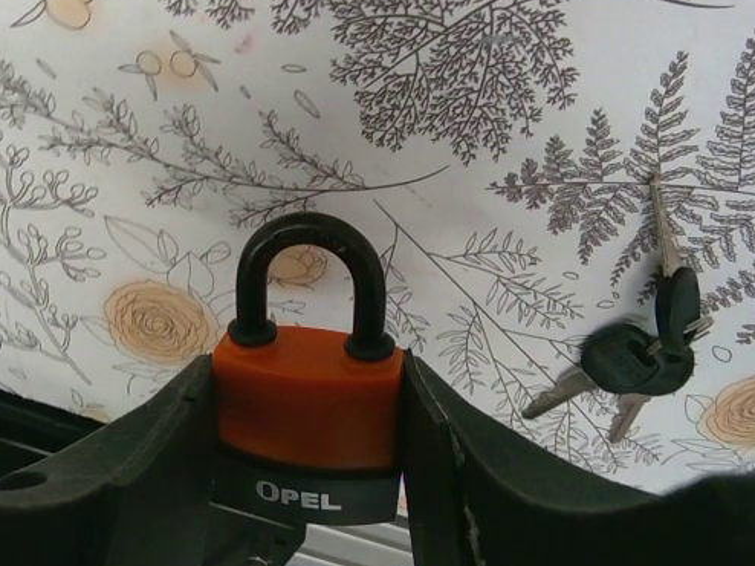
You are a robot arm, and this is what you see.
Input: To pick up the padlock, how wide is it across (centimeters)? A rough figure will do.
Output: 4
Input: please estimate depth for the padlock
In centimeters, please. A rough figure will do.
Output: 12
